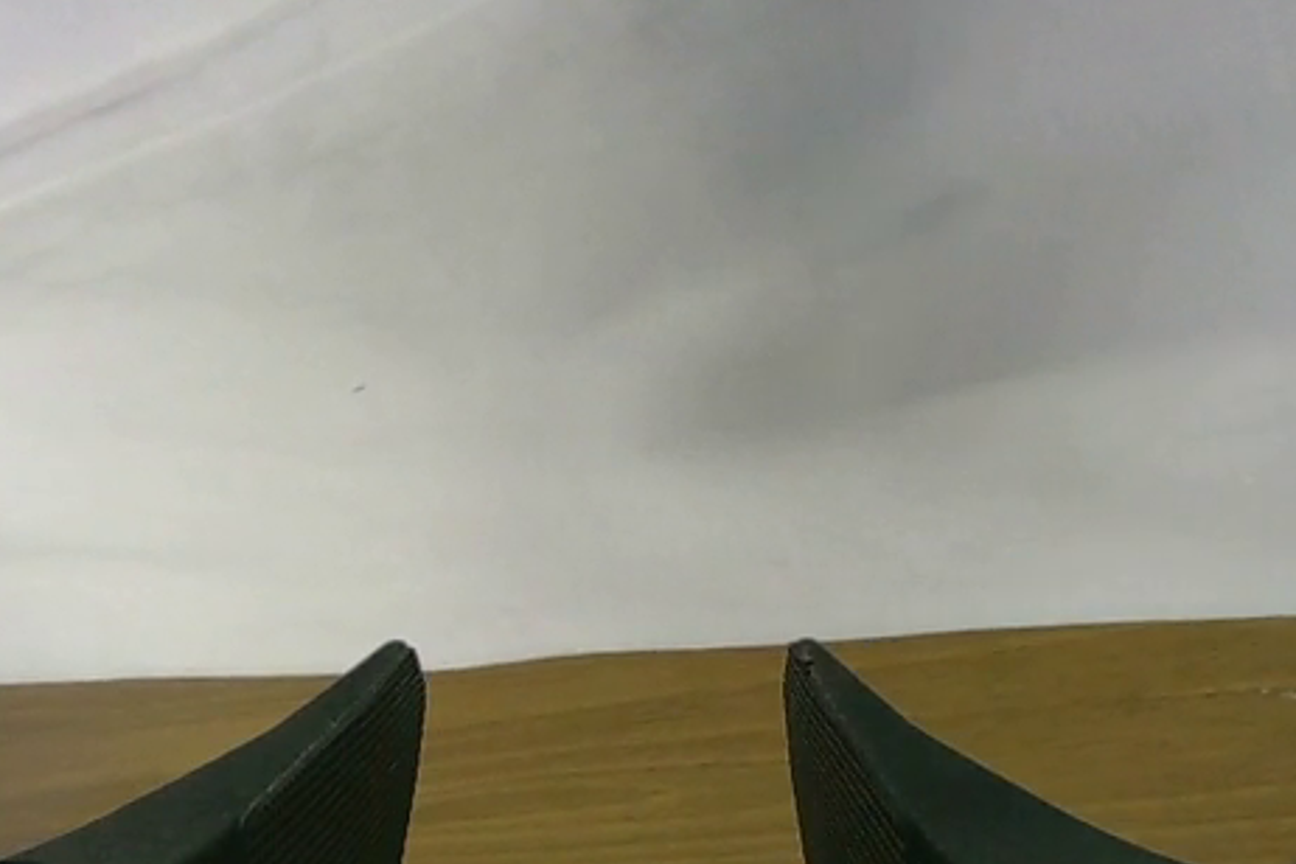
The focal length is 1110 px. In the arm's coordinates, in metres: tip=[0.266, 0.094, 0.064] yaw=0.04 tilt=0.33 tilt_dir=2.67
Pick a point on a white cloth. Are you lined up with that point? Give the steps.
White cloth: pixel (781, 239)
Where the gripper would land: (693, 437)
Gap right in the image ≈ 0.013 m
Gap up in the image ≈ 0.039 m
Image right, in the arm's axes = (cos(yaw), sin(yaw)) = (cos(0.04), sin(0.04)) = (0.999, 0.040)
Image up, in the arm's axes = (-sin(yaw), cos(yaw)) = (-0.040, 0.999)
Move = gap right × image right + gap up × image up = 0.013 × (0.999, 0.040) + 0.039 × (-0.040, 0.999) = (0.011, 0.039) m
Goal = tip + move = (0.266, 0.094) + (0.011, 0.039) = (0.277, 0.133) m
Length of the move = √(0.011² + 0.039²) = 0.041 m
Lined up (within 0.02 m)? 0.041 ≥ 0.02, so no
